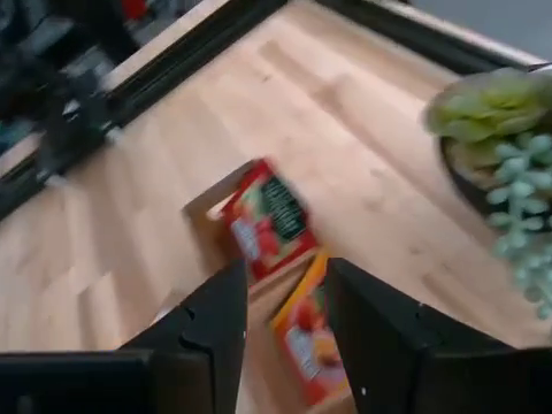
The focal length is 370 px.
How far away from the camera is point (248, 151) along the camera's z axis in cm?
37.6

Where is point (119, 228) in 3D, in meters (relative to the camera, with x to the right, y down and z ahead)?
(-0.170, 0.023, 0.394)

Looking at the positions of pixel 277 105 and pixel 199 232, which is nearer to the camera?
pixel 199 232

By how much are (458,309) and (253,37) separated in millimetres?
415

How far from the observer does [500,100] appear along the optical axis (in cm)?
19.7

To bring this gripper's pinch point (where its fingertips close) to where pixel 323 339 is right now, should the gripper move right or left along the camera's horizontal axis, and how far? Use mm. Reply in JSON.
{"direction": "right", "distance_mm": 21}

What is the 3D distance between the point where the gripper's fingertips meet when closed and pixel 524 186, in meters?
0.13

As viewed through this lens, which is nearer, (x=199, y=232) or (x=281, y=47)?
(x=199, y=232)

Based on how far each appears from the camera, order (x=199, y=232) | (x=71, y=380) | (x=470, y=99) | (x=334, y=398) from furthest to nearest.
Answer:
(x=199, y=232)
(x=470, y=99)
(x=334, y=398)
(x=71, y=380)

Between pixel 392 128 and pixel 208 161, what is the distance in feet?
0.61

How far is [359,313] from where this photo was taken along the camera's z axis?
81 mm

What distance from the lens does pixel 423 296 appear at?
237 millimetres

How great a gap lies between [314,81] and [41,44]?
0.60 m

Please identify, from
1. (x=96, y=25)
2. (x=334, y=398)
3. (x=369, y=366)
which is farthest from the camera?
(x=96, y=25)

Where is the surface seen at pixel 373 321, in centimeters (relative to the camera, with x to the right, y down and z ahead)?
(1.9, 2.2, 7.4)

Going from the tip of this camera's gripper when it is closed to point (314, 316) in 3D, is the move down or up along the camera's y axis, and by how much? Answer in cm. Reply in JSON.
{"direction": "down", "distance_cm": 4.5}

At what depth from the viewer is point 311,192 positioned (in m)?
0.32

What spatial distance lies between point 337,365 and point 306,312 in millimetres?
36

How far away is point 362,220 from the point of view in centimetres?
28.3

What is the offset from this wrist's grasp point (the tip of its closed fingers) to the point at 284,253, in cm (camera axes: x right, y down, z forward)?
(0.0, 1.2, 13.6)

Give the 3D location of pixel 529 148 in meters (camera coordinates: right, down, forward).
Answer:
(0.118, -0.027, 0.178)

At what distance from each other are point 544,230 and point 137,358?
0.21 m

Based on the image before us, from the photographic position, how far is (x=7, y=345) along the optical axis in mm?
366

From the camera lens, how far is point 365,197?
292 millimetres

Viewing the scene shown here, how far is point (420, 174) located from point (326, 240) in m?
0.09

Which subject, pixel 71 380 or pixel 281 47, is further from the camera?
pixel 281 47

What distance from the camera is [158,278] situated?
0.33 m
